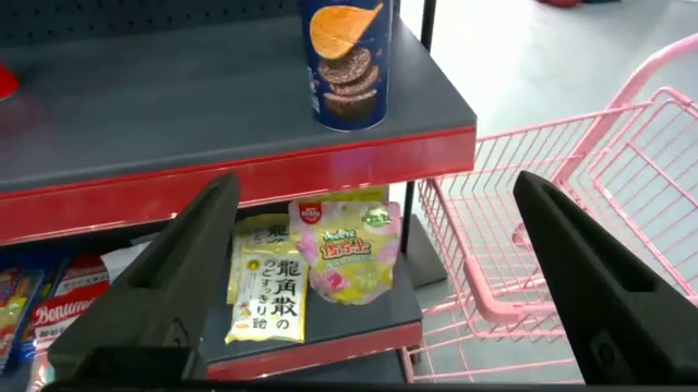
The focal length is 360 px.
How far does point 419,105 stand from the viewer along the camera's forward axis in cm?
32.2

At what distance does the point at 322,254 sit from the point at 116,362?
1.686 feet

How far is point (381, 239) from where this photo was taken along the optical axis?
55.1cm

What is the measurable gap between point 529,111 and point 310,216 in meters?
1.721

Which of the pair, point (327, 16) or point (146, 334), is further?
point (327, 16)

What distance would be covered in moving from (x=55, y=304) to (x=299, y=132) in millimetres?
615

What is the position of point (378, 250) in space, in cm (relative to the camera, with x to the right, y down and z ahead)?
(4.6, 8.0, 56.6)

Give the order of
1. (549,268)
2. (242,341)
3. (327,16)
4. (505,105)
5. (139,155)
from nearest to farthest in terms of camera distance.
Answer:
(549,268) → (327,16) → (139,155) → (242,341) → (505,105)

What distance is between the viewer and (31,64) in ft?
1.416

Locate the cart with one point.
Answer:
(493, 285)

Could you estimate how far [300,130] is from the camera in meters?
0.300

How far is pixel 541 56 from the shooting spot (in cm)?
225.1

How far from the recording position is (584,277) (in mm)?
89

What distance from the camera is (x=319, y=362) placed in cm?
62.7

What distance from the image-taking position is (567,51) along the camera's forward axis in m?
2.286

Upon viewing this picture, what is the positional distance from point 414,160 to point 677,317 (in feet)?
0.800

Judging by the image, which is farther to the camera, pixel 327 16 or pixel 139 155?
pixel 139 155

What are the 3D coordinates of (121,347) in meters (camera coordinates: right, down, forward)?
(-0.040, 0.026, 0.064)
